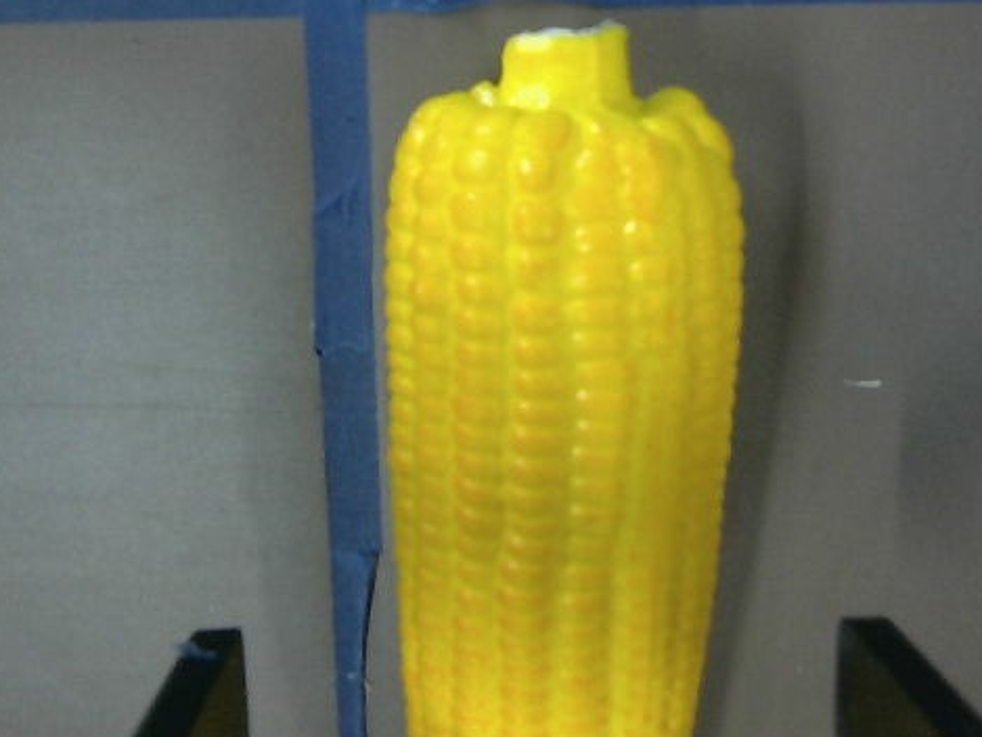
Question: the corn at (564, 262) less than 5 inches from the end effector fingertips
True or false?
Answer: True.

